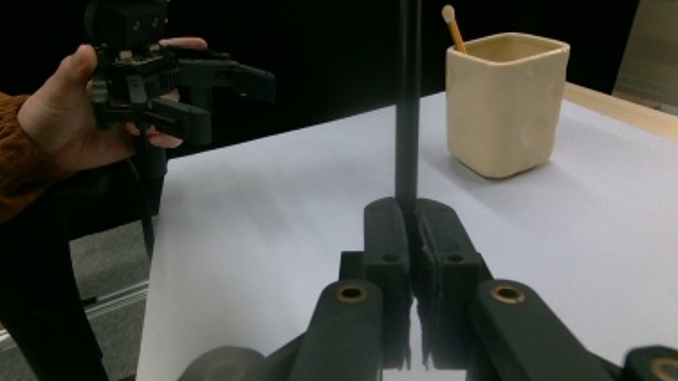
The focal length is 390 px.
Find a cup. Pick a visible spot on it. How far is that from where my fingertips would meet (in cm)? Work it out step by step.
Where the fingertips would meet: at (401, 229), depth ~ 11.2 cm
Cup: at (507, 103), depth ~ 31.8 cm
Forward = object depth - fingertip depth = 31.8 - 11.2 = 20.6 cm
Right of the fingertips ~ 10.2 cm
Down from the fingertips ~ -9.0 cm
Distance = sqrt(forward**2 + right**2 + down**2) = sqrt(20.6**2 + 10.2**2 + (-9.0)**2) = 24.7 cm
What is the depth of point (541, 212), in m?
0.320
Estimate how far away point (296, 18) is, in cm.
79.6
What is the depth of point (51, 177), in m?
0.320
